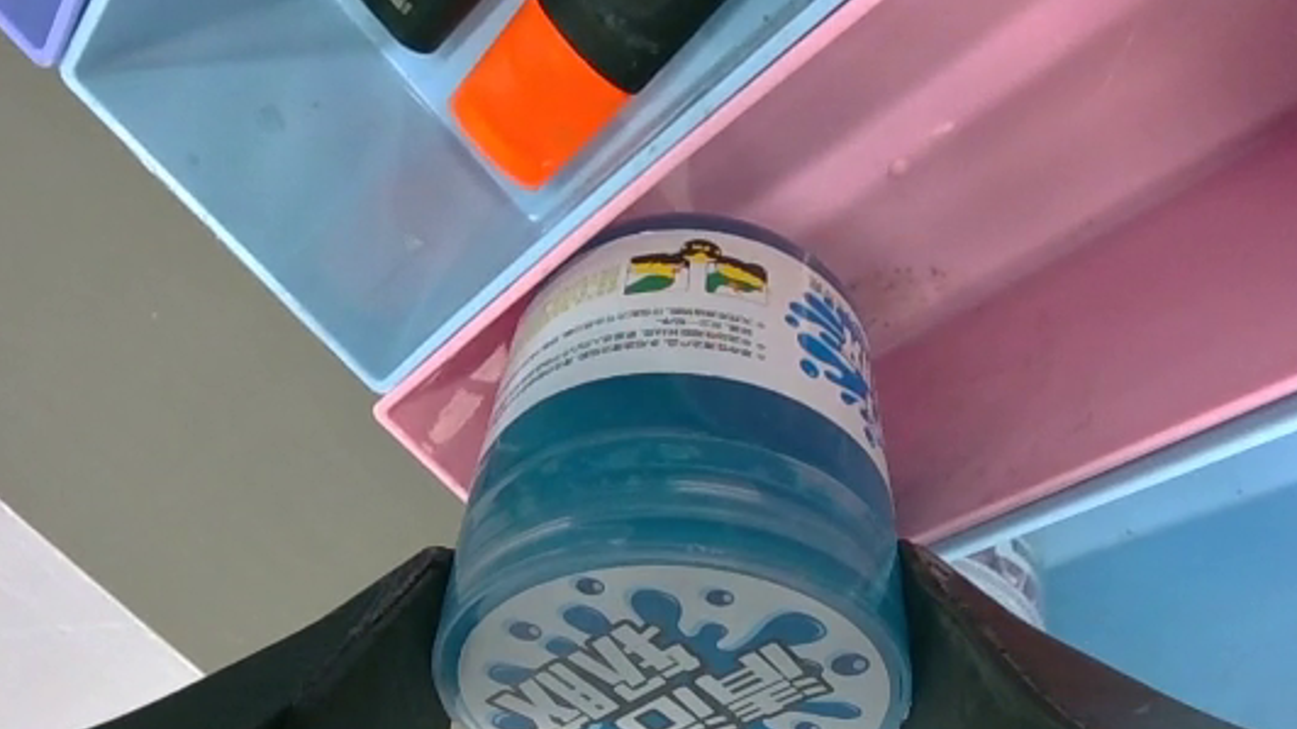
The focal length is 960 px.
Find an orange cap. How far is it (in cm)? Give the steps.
Location: (540, 96)
Opposite edges: (485, 54), (582, 150)
Span in the image = sqrt((582 - 485)^2 + (150 - 54)^2) = 136 px
Actual span: about 2.6 cm
Depth = focal length * actual span / span in the image = 960 * 2.6 / 136 = 18.4 cm
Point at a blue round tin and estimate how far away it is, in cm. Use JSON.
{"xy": [674, 503], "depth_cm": 10.8}
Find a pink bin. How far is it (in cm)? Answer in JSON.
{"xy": [1147, 179], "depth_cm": 17.5}
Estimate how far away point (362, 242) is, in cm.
18.3
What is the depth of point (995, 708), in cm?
9.5
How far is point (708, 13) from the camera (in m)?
0.17
